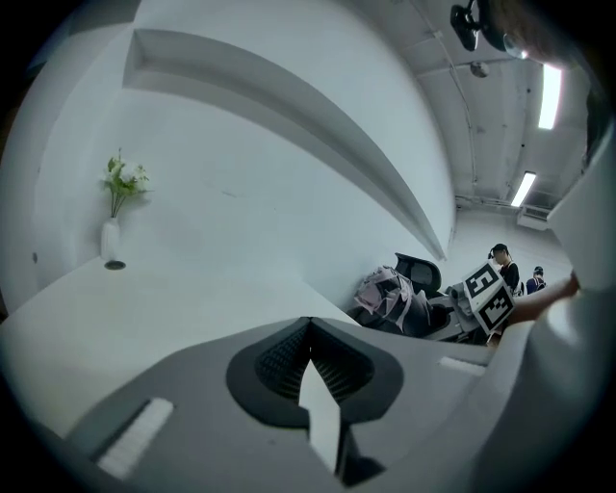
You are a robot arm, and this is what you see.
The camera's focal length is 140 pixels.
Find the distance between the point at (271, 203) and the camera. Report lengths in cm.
The point at (271, 203) sits about 52.5 cm away.

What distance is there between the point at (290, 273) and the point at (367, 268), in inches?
Looks like 23.1 in.

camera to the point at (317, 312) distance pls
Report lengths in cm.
44.1 cm from the camera.

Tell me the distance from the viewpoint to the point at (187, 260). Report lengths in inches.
I'd estimate 15.9 in.

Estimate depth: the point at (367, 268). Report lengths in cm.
I'd say 95.8 cm.

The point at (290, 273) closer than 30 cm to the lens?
no

